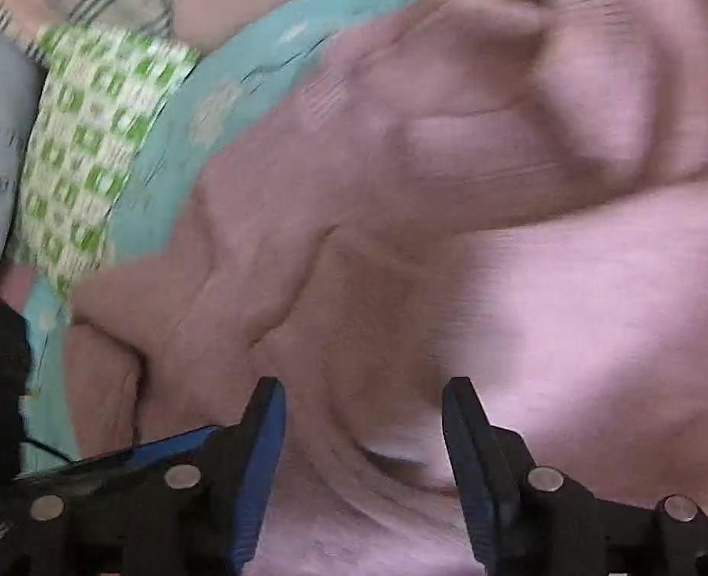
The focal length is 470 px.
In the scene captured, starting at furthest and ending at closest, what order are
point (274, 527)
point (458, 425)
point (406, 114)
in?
point (406, 114), point (274, 527), point (458, 425)

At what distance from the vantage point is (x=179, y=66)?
0.447m

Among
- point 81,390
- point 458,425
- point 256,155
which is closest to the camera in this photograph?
point 458,425

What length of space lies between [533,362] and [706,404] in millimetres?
58

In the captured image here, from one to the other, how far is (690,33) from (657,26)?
0.014 meters

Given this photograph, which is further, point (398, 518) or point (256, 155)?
point (256, 155)

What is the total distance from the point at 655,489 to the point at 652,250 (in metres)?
0.073

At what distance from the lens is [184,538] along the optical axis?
67mm

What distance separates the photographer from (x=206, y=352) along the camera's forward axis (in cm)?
26.3

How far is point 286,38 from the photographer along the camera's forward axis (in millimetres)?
332

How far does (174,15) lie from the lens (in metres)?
0.396

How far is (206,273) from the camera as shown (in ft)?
0.956

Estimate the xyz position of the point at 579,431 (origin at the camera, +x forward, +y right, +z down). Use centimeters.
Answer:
(13.4, 7.2, 4.6)

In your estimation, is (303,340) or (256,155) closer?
(303,340)

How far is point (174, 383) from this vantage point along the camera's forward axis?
27.3cm

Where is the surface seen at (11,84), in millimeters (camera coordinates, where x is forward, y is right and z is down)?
(457, -455, -263)

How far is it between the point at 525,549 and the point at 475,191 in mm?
141

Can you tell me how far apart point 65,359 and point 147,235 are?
5.55 inches

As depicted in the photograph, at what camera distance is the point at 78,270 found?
481mm

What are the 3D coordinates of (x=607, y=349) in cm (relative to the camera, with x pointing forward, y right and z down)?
(13.2, 7.9, 2.0)

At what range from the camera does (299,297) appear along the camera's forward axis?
227 millimetres

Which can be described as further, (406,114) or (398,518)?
(406,114)

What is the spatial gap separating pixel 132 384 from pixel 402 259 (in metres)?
0.215
